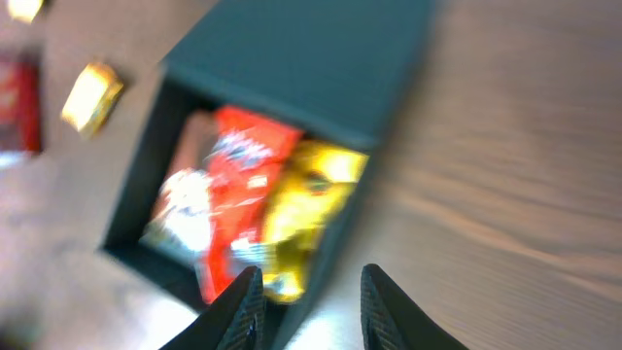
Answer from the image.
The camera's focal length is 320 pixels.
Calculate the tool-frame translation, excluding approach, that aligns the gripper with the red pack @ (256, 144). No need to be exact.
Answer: 5 cm left / 2 cm down
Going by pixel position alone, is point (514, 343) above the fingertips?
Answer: no
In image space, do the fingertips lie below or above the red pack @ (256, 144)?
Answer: below
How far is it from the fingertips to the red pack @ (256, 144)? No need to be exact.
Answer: 20 cm
